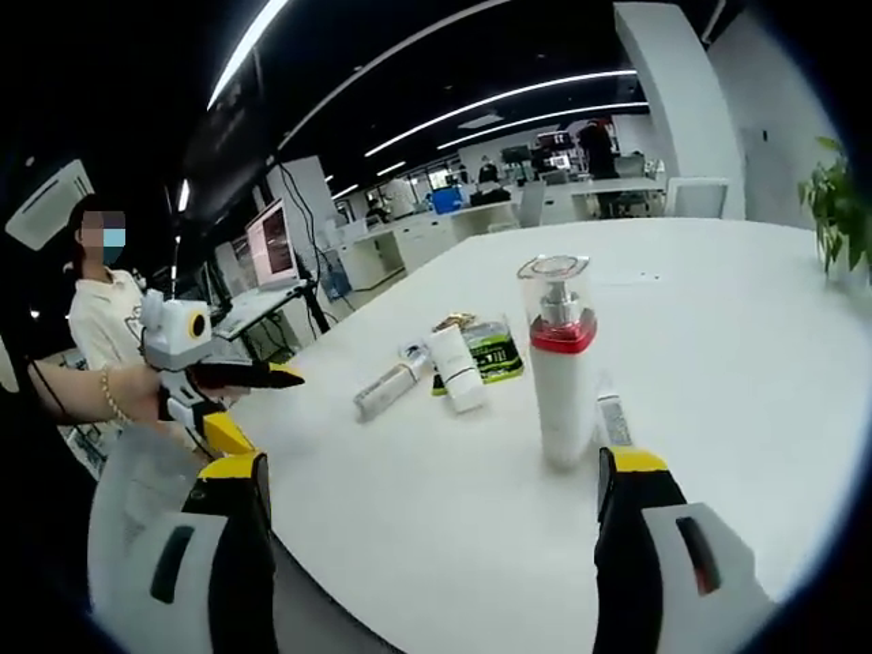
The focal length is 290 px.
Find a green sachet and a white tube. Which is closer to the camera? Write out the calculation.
Green sachet: at (493, 357), depth ~ 37.8 cm
White tube: at (453, 369), depth ~ 33.7 cm
Compare the depths: 33.7 < 37.8
Closer: white tube
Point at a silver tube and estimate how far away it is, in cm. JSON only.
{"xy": [390, 386], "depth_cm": 36.5}
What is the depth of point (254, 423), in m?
0.42
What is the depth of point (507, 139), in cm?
491.4
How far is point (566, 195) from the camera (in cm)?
197.8
